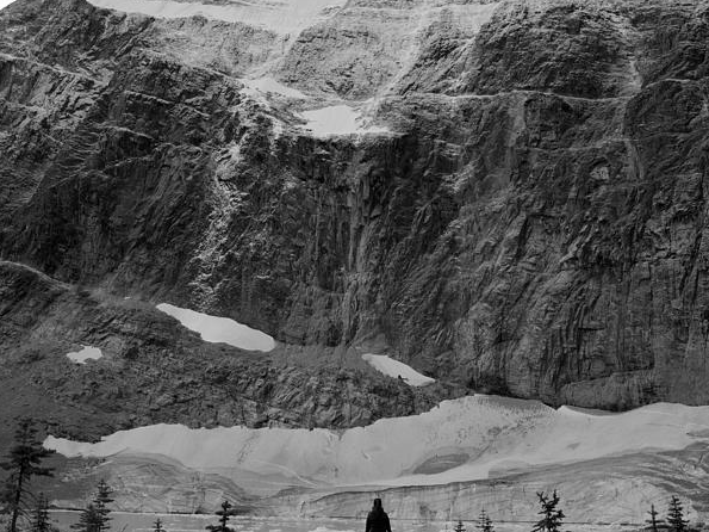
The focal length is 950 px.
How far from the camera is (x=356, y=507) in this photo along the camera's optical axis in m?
63.2

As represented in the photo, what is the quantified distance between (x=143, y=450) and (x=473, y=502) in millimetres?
26979

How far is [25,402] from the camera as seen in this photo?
78424mm

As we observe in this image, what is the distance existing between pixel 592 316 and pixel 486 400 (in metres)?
11.2

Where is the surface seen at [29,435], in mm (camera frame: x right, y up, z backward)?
(-5720, -2981, -16853)

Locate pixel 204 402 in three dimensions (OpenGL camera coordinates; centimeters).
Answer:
(-1258, -1141, -8028)

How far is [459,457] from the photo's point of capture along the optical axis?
238ft

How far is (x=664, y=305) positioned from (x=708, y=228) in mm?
7456

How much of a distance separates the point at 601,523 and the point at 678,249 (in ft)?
96.3

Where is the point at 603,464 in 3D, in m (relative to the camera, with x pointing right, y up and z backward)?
(16.71, -13.29, -64.67)

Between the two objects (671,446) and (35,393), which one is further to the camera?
(35,393)

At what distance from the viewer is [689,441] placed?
6731cm

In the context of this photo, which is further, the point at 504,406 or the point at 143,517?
the point at 504,406

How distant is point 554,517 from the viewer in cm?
2123

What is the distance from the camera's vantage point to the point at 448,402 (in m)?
79.4

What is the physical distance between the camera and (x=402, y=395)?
260 feet

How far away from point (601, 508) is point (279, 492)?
73.5 feet

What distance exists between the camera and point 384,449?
245 ft

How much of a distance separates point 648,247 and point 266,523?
39827mm

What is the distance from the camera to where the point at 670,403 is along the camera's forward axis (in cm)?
7400

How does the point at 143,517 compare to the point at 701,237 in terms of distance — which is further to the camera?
the point at 701,237
